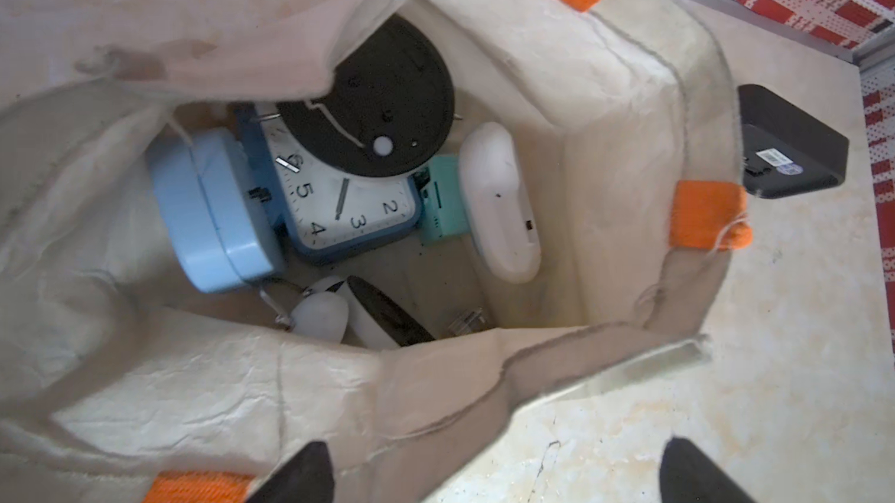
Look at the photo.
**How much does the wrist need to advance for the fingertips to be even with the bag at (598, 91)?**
7.5 in forward.

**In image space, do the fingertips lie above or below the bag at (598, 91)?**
In the photo, the fingertips are below the bag at (598, 91).

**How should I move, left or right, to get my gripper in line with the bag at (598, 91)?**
That's right.

